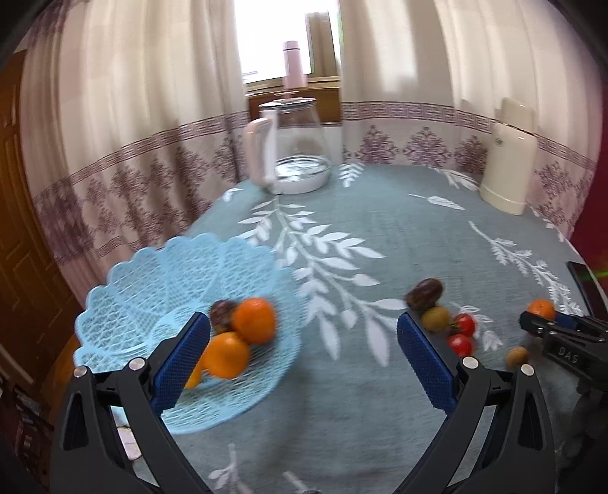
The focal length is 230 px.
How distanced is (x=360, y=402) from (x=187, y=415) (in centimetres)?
13.0

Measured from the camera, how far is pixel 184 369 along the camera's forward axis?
0.078 m

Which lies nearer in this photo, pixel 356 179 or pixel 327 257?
pixel 327 257

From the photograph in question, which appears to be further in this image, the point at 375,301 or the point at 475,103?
the point at 475,103

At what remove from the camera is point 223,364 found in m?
0.155

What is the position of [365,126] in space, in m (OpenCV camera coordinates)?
(0.168, -0.324, 0.544)

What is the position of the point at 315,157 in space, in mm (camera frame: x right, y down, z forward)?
(30, -204, 497)

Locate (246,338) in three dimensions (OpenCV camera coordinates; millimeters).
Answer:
(-44, 71, 172)

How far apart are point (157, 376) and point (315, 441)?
0.424ft

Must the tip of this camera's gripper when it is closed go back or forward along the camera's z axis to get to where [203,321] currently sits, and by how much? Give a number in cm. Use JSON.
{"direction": "back", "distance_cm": 2.8}

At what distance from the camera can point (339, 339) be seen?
0.656 ft

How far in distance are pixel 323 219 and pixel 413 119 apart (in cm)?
44.2

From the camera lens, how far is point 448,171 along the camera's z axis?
50.6 centimetres

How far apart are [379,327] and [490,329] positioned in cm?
12.8

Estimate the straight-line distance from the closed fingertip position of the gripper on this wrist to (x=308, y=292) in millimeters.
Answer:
123

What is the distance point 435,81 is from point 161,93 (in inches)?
31.21

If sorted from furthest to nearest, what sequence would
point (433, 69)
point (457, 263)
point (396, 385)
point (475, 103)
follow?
point (475, 103) > point (433, 69) > point (457, 263) > point (396, 385)

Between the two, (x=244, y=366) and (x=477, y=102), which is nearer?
(x=244, y=366)

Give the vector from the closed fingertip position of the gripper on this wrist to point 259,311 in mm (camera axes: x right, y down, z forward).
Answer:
(-33, 14, 46)

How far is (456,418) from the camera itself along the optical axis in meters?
0.040

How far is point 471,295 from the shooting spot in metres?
0.216

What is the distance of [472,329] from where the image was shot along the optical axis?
0.165m

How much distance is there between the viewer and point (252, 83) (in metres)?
0.672

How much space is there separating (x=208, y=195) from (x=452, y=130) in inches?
29.90

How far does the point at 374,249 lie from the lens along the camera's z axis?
29.9 cm

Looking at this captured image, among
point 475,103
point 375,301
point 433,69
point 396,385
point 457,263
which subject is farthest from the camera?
point 475,103

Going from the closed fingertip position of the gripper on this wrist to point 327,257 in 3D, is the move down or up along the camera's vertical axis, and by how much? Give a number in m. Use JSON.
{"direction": "up", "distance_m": 0.024}
